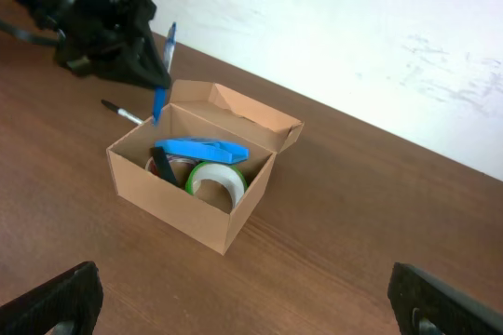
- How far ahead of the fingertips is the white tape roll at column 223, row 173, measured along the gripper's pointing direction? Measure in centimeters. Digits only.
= 34.1
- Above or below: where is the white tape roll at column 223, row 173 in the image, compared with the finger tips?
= above
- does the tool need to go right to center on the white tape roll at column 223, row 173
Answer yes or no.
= no
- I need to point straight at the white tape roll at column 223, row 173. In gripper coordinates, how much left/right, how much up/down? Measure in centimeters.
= left by 4.0 and down by 12.9
